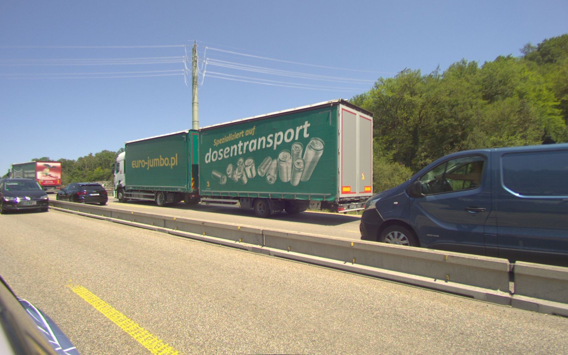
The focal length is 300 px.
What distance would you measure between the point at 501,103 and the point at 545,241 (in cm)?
5148

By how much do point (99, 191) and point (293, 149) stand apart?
1275 cm

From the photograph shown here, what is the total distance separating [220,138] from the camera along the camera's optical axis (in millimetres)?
13276

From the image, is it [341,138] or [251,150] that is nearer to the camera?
[341,138]

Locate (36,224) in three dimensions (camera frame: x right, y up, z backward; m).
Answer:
(-9.06, -1.72, -11.00)

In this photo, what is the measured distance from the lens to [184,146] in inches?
599

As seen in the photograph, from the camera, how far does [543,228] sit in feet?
13.1

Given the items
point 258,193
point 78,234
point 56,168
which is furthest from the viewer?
point 56,168

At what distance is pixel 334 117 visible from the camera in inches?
374

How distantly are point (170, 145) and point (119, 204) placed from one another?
24.2 feet

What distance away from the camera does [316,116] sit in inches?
390

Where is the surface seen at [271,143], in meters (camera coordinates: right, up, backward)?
(-0.30, 1.21, -11.22)

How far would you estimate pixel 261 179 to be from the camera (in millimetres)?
11580

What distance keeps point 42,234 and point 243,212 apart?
7740 millimetres

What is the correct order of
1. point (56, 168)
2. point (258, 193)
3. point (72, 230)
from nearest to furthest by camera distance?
point (72, 230) < point (258, 193) < point (56, 168)

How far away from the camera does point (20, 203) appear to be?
14.8 meters

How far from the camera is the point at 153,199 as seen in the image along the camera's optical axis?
58.8ft

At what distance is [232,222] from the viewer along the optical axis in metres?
10.8

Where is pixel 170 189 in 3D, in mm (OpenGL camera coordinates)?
(-5950, -672, -16079)

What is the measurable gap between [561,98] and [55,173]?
8062 cm

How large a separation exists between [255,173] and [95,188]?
35.7 feet

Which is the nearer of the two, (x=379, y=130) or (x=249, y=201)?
(x=379, y=130)

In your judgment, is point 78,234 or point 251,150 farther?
point 251,150
